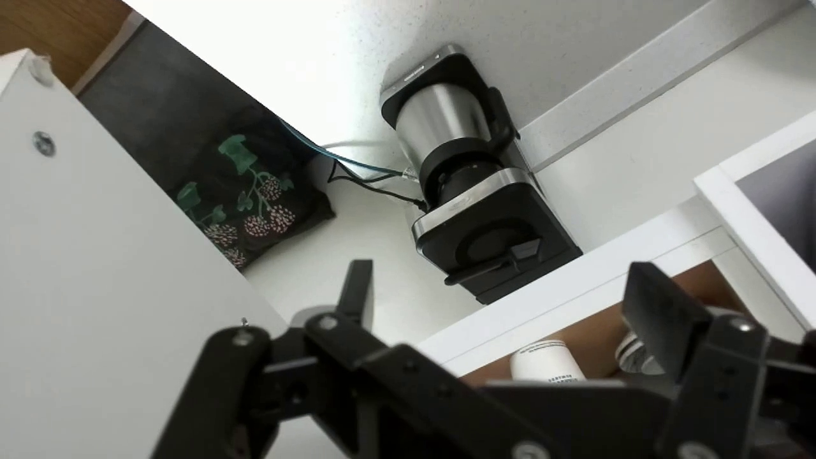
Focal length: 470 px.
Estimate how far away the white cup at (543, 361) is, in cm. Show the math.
Physical size ≈ 5.2 cm
Endpoints: (510, 361), (574, 361)
Apparent size = 574 - 510 = 64 px
Distance from the camera = focal length * physical size / apparent size = 470 * 5.2 / 64 = 38.2 cm
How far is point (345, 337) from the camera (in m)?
0.111
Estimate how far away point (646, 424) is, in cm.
8.6
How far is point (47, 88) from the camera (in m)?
0.202
